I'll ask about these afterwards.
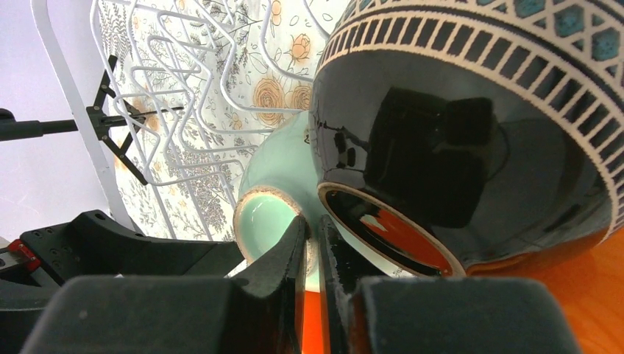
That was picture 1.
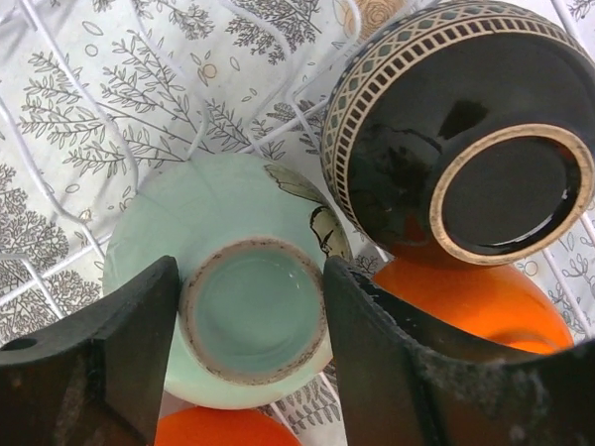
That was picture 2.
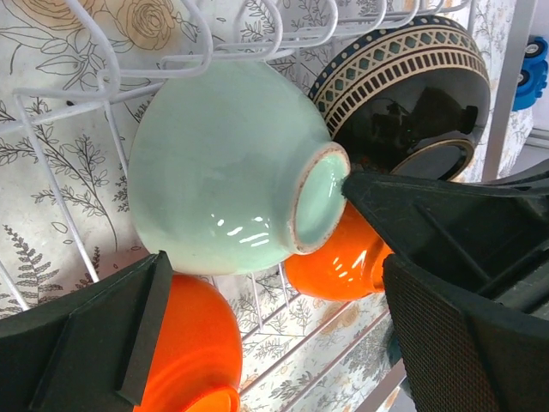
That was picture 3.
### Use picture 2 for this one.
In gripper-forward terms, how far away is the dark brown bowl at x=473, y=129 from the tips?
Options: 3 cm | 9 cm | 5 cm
3 cm

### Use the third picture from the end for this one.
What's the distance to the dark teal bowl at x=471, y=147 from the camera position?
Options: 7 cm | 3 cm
7 cm

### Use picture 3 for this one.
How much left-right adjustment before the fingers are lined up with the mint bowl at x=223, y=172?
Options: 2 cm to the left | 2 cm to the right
2 cm to the left

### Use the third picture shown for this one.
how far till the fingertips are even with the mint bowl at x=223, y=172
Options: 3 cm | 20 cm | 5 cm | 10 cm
3 cm

